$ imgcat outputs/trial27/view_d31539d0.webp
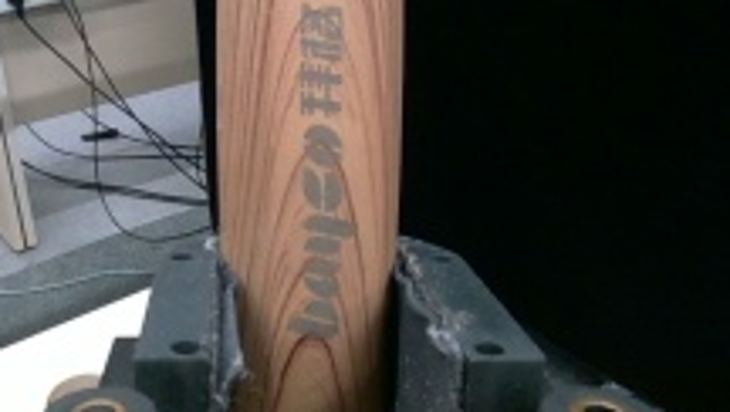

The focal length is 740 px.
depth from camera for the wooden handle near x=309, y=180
roughly 0.10 m
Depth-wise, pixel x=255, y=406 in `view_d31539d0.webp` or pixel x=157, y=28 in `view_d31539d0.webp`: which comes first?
pixel x=255, y=406 in `view_d31539d0.webp`
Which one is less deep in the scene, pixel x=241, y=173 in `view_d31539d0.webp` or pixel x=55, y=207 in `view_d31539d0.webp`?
pixel x=241, y=173 in `view_d31539d0.webp`
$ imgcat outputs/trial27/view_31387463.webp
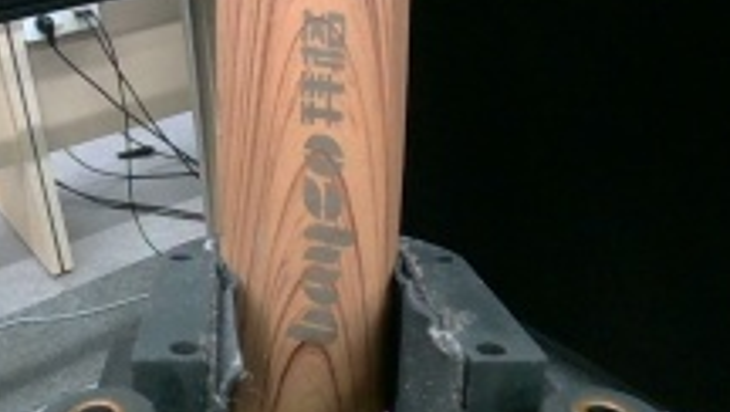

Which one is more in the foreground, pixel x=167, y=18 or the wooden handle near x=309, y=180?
the wooden handle near x=309, y=180
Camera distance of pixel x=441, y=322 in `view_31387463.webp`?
roughly 0.09 m
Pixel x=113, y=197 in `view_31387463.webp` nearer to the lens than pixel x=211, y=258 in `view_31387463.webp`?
no
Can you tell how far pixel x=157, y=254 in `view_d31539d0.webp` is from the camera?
roughly 1.77 m
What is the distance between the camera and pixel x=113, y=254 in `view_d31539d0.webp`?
roughly 1.76 m
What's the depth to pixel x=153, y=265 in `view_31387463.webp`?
roughly 1.81 m
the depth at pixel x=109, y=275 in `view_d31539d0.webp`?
roughly 1.68 m
